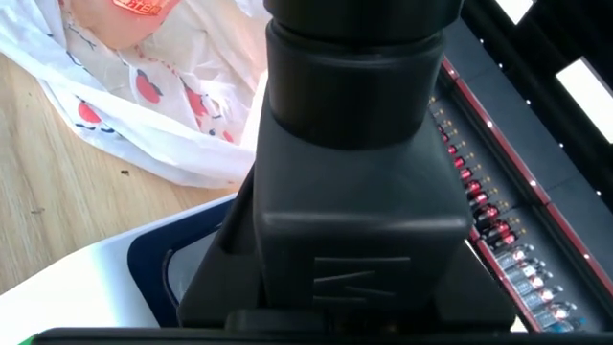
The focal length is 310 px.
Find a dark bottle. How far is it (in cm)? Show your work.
Pixel: (531, 284)
Endpoints: (516, 290), (552, 275)
Size in pixels = √((552 - 516)² + (290 - 275)²) = 39 px
Real size ≈ 19.6 cm
Distance = focal length × real size / size in pixels = 310 × 19.6 / 39 = 155.8 cm
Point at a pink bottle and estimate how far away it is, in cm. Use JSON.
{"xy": [122, 20], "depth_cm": 27.4}
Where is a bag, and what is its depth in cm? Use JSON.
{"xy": [151, 99], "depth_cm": 30.3}
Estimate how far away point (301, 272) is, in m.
0.061
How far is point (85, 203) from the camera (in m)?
0.181
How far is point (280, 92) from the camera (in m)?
0.063
